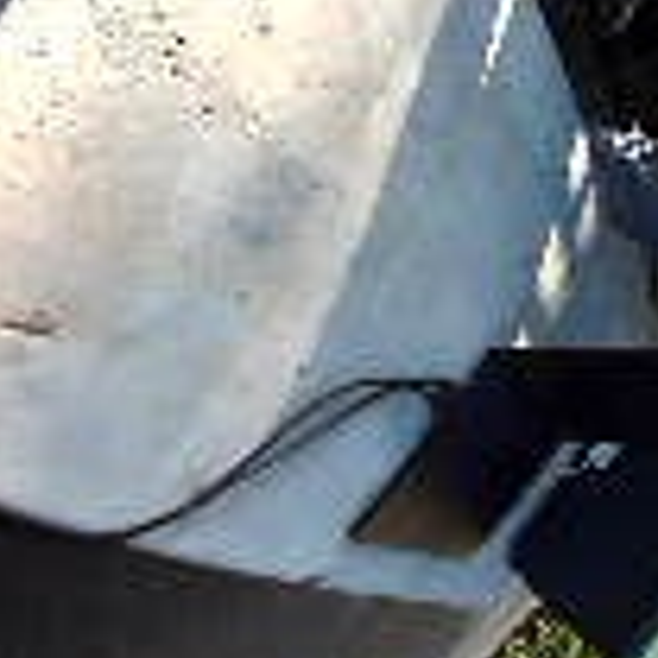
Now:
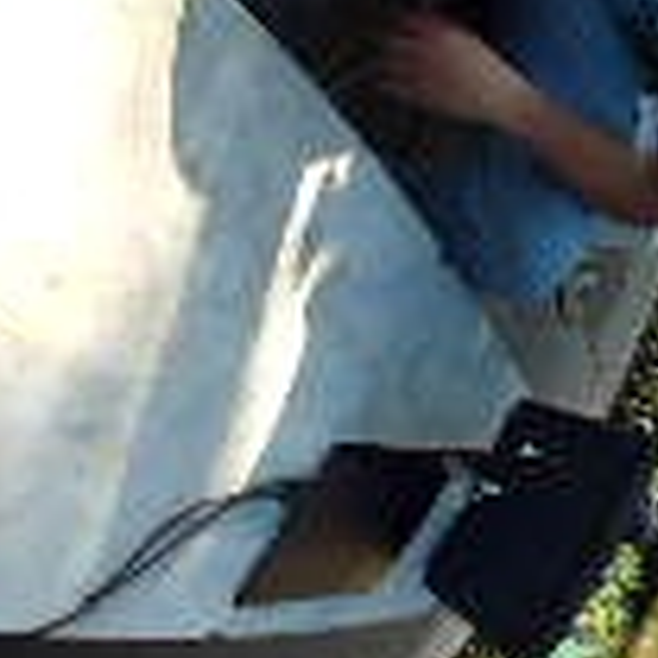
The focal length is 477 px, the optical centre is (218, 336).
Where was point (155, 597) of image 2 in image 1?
[267, 511]
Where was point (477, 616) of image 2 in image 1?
[578, 602]
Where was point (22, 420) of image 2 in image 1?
[185, 198]
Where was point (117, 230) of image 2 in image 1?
out of view
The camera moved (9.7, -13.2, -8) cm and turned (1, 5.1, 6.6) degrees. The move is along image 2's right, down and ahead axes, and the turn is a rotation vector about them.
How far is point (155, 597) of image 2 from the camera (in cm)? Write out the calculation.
In image 1: (267, 511)
Lens distortion: too large to triangulate
Depth: about 48.5 cm
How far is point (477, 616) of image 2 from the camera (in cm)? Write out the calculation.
In image 1: (578, 602)
Lens distortion: too large to triangulate
Depth: about 72.6 cm
